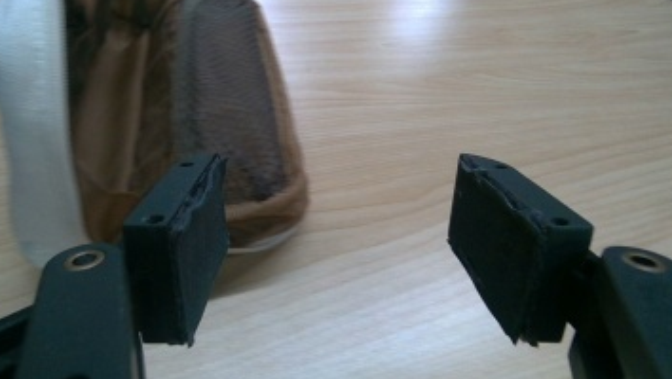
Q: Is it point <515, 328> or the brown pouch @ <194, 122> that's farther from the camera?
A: the brown pouch @ <194, 122>
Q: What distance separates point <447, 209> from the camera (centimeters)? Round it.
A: about 24 centimeters
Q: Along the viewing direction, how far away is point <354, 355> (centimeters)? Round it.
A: about 17 centimeters
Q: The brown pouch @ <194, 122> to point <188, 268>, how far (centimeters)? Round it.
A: about 12 centimeters
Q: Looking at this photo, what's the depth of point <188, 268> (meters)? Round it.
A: about 0.08 meters
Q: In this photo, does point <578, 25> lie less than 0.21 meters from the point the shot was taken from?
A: no
